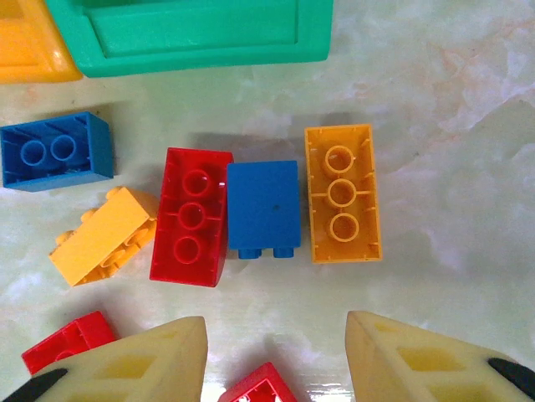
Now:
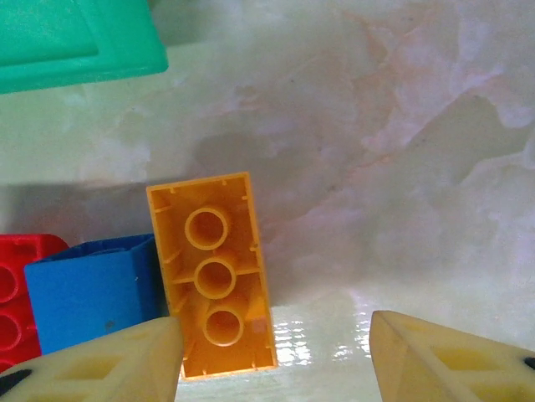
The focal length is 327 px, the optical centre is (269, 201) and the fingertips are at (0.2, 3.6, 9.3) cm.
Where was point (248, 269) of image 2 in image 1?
[363, 191]
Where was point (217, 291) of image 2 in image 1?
[342, 203]
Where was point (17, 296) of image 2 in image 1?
[207, 192]
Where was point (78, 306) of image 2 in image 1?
[259, 192]
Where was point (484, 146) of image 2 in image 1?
[527, 135]
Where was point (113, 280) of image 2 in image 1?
[284, 178]
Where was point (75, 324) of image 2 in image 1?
[255, 204]
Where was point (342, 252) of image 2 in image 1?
[422, 200]
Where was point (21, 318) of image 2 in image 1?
[206, 208]
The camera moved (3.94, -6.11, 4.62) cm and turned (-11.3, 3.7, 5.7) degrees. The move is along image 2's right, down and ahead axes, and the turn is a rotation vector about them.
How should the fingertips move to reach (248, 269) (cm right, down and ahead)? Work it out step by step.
Same point in image 1: (363, 191)
Lens distortion: small
With the camera's turn undone = (363, 191) rotated by (11.3, -3.7, -5.7) degrees = (338, 118)
Disparity in y = 118 - 269 = -151 px
Pixels from centre = 118 - 201 = -83 px
Depth = (focal length * move down - pixels from centre * move ahead) / disparity = (327 * (-6.11) - (-83) * 4.62) / (-151) = (-1997.97 - (-383.46)) / (-151) = -1614.51 / (-151) = 10.7 cm
Right of the camera = (x - centre x) * depth / focal length = (248 - 269) * 10.7 / 327 = -0.7 cm
Down from the camera = (y - centre y) * depth / focal length = (269 - 201) * 10.7 / 327 = 2.2 cm
From the fingertips = (right, down, depth) - fingertips = (-0.7, 2.2, 10.7) - (0.2, 3.6, 9.3) = (-0.9, -1.4, 1.4) cm
If I closed now, would that point be between the fingertips? no
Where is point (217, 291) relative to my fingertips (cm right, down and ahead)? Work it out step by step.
Same point in image 1: (342, 203)
Lens distortion: small
With the camera's turn undone = (342, 203) rotated by (11.3, -3.7, -5.7) degrees = (318, 132)
Disparity in y = 132 - 291 = -159 px
Pixels from centre = 132 - 201 = -69 px
Depth = (focal length * move down - pixels from centre * move ahead) / disparity = (327 * (-6.11) - (-69) * 4.62) / (-159) = (-1997.97 - (-318.78)) / (-159) = -1679.19 / (-159) = 10.6 cm
Right of the camera = (x - centre x) * depth / focal length = (217 - 269) * 10.6 / 327 = -1.7 cm
Down from the camera = (y - centre y) * depth / focal length = (291 - 201) * 10.6 / 327 = 2.9 cm
From the fingertips = (right, down, depth) - fingertips = (-1.7, 2.9, 10.6) - (0.2, 3.6, 9.3) = (-1.9, -0.7, 1.3) cm
If I closed now, would that point be between the fingertips? maybe
